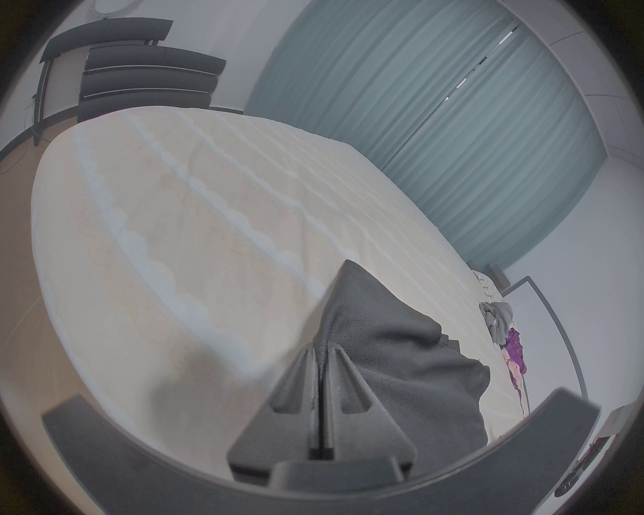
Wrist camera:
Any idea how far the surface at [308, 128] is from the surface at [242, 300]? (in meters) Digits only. 1.813
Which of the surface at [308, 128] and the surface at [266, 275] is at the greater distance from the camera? surface at [308, 128]
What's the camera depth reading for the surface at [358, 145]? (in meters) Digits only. 1.356
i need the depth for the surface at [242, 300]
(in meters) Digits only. 0.103
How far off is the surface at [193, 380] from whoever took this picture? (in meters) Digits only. 0.063
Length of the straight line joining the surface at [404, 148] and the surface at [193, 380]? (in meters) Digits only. 1.699
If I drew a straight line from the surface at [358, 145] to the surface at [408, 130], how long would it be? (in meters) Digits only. 0.454
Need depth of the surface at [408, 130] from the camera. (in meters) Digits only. 1.140
